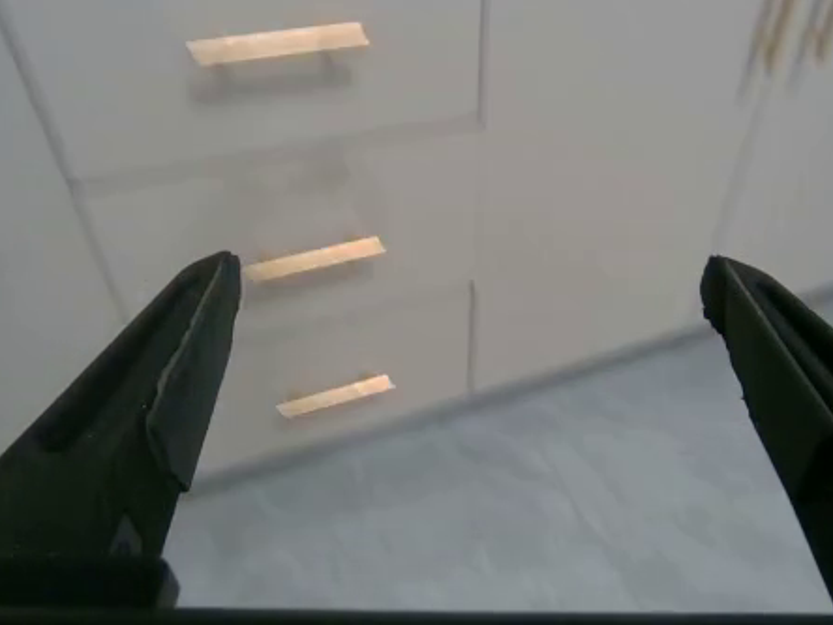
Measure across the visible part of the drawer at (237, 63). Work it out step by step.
Actual size ≈ 38.7 cm
Endpoints: (27, 63), (477, 63)
Size in the image = 477 - 27 = 450 px
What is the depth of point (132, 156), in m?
0.537
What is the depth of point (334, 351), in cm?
75.2
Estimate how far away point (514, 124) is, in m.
0.670
